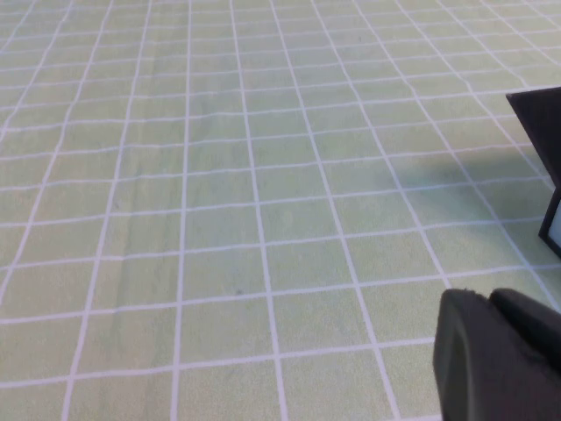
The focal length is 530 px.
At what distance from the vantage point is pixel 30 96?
0.475 metres

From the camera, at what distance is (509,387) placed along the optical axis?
0.232ft

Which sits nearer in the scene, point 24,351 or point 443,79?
point 24,351

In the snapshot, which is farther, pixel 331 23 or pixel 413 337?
pixel 331 23

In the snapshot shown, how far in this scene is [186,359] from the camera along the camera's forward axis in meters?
0.259

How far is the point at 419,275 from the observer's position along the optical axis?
0.295 meters

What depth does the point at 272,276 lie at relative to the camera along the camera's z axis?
0.981 ft

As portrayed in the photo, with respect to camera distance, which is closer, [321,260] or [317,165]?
[321,260]

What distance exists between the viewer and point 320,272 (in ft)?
0.984

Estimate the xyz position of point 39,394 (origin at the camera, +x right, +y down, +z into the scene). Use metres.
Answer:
(-0.110, 0.082, 0.247)

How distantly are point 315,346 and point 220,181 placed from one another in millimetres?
150

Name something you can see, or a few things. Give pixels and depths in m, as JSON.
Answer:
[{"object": "case", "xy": [539, 123], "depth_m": 0.309}]

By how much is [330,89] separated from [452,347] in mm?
409

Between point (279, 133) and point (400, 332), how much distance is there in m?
0.203

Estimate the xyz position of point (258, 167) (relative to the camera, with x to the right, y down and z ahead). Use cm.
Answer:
(-1.4, -3.7, 38.2)

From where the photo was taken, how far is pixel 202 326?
27.3 cm

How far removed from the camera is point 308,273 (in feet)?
0.983

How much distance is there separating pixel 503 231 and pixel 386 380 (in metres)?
0.130
